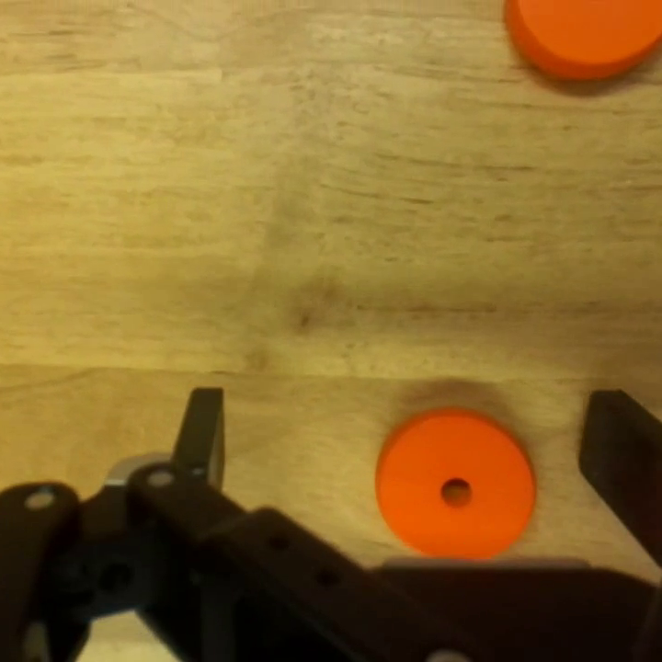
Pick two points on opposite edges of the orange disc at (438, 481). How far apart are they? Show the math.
True span ≈ 3.6 cm
Opposite edges: (376, 478), (534, 487)
Apparent span = √((534 - 376)² + (487 - 478)²) = 158 px
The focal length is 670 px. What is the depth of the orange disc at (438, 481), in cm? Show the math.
Depth = focal length × true span / apparent span = 670 × 3.6 / 158 = 15.3 cm
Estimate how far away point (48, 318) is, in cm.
18.1
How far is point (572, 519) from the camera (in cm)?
16.4
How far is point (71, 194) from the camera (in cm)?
17.6
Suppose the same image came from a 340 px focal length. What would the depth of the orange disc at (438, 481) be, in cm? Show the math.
Depth = focal length × true span / apparent span = 340 × 3.6 / 158 = 7.7 cm
